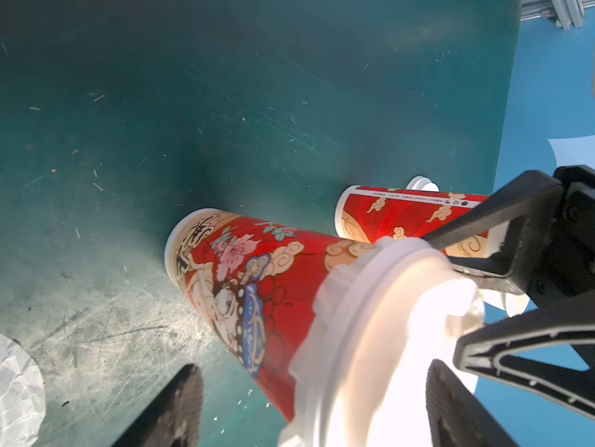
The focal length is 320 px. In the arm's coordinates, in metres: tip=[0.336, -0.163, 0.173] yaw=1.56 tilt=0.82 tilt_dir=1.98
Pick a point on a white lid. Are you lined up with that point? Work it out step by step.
White lid: pixel (382, 320)
Going straight down, the gripper lands at: (314, 365)
Error right in the image ≈ 0.020 m
Error up in the image ≈ 0.009 m
Image right, in the arm's axes = (cos(yaw), sin(yaw)) = (cos(1.56), sin(1.56)) = (0.011, 1.000)
Image up, in the arm's axes = (-sin(yaw), cos(yaw)) = (-1.000, 0.011)
Move = error right * image right + error up * image up = 0.020 * (0.011, 1.000) + 0.009 * (-1.000, 0.011) = (-0.009, 0.020) m
Goal = tip + move = (0.336, -0.163) + (-0.009, 0.020) = (0.327, -0.143) m
Length of the move = sqrt((-0.009)^2 + 0.020^2) = 0.022 m
Lined up (within 0.02 m)? 0.022 >= 0.02, so no
